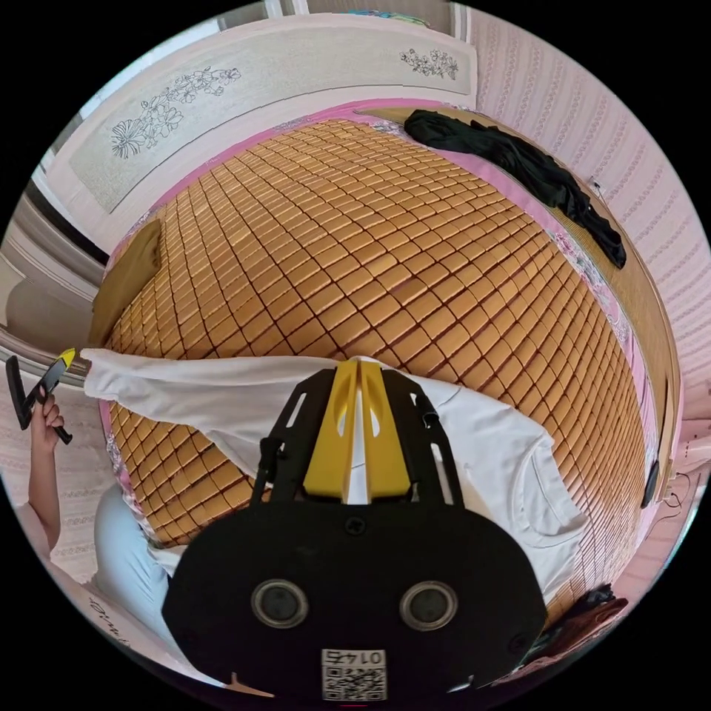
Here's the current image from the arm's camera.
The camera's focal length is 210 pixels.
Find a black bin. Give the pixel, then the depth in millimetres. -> I'd need a view that shows the black bin, and this one doesn't.
